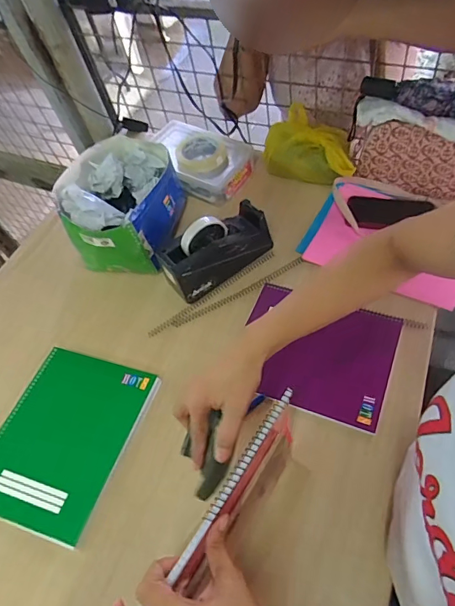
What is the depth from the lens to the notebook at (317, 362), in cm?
67.4
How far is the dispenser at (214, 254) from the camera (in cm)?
74.2
